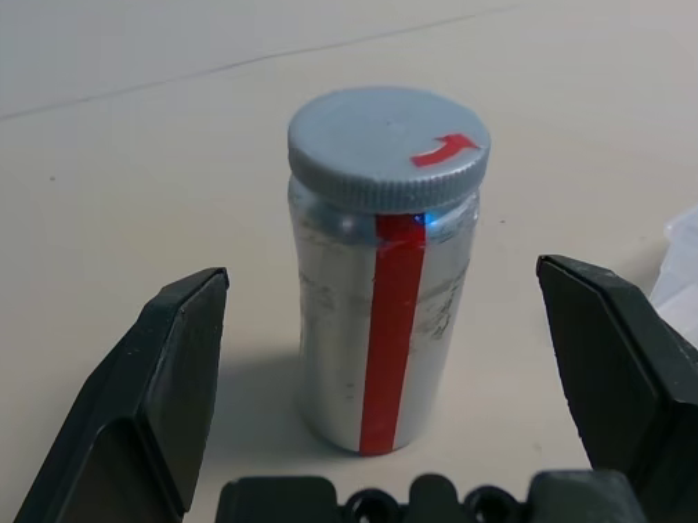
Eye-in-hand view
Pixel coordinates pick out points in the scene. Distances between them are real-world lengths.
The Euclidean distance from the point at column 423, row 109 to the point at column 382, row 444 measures 11.2 centimeters.
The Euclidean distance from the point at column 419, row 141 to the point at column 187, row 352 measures 7.2 centimeters.
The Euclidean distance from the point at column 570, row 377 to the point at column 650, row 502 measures 2.9 centimeters.
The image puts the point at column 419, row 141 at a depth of 12.9 centimeters.
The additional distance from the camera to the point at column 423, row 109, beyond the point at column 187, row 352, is 4.5 centimeters.
